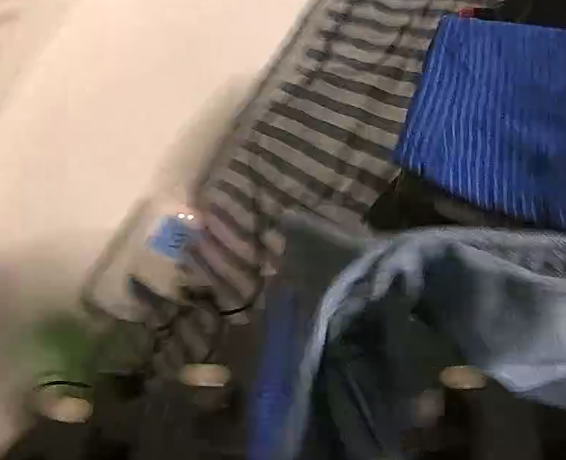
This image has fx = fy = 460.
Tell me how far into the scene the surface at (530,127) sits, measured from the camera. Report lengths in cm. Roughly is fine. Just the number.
18

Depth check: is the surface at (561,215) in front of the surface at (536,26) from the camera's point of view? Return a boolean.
True

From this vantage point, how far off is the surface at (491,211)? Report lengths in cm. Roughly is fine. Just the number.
18

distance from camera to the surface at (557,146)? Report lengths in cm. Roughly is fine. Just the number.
17

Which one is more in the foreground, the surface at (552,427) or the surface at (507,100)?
surface at (552,427)

